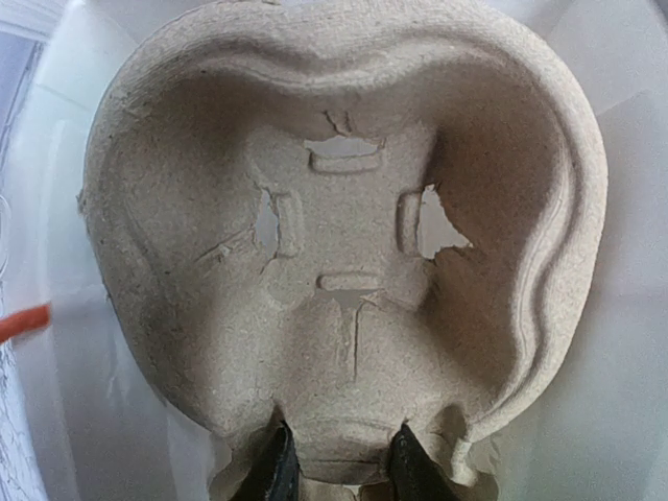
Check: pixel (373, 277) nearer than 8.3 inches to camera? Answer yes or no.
yes

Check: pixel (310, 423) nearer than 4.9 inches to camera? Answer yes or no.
yes

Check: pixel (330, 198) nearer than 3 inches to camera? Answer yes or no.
no

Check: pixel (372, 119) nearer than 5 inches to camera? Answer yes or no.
yes

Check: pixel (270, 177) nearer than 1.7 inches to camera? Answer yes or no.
no

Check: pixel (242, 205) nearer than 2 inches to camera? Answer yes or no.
no

